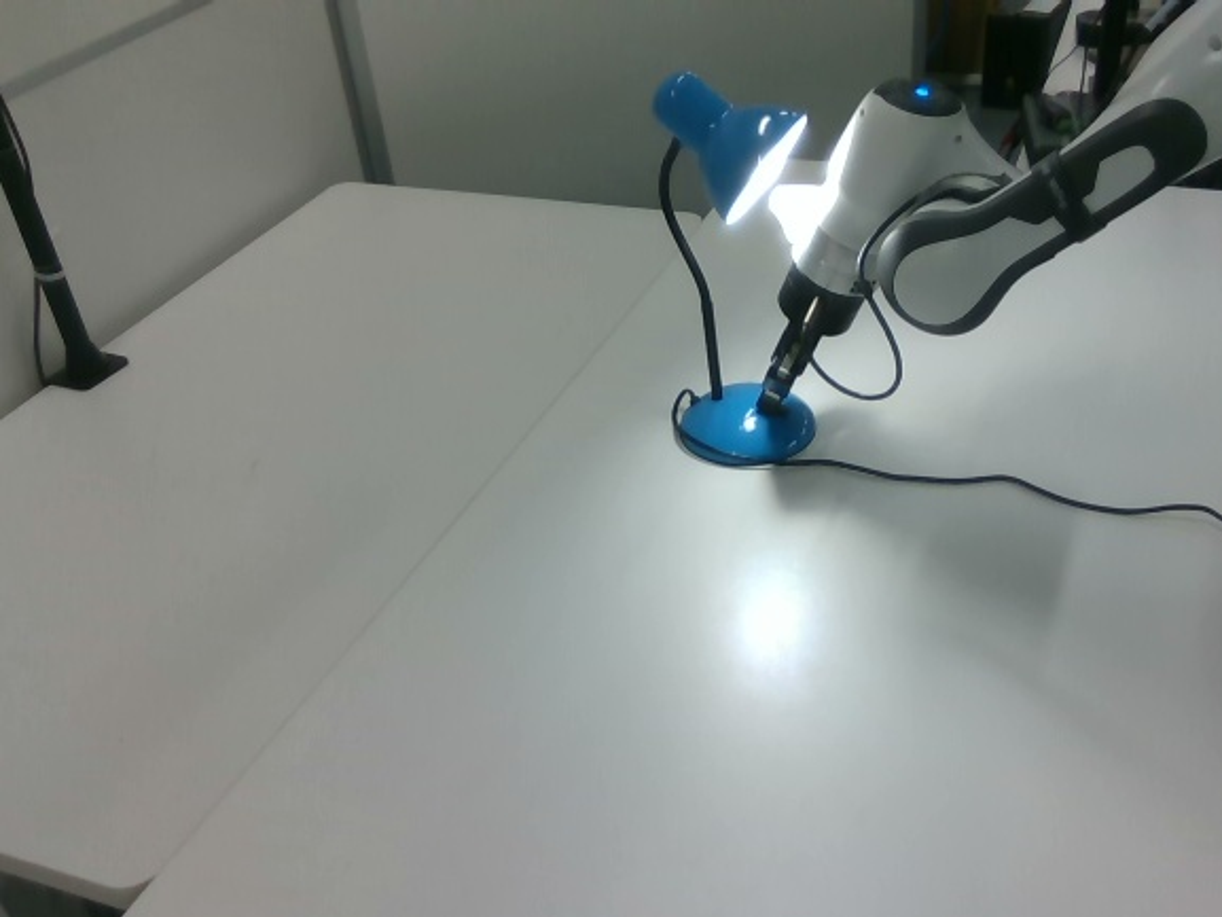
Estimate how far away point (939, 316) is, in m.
0.99
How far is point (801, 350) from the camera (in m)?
1.18
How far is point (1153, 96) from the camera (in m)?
0.88
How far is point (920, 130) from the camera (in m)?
1.01
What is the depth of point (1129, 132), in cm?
88.7
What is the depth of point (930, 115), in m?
1.01
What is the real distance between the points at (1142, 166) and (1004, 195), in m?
0.10
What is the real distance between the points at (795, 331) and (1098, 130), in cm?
34.1
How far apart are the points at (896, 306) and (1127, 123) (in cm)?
21.3
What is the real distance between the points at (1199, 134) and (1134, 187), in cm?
5.3
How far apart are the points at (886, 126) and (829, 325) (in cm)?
19.9
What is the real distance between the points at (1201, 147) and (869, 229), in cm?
27.6
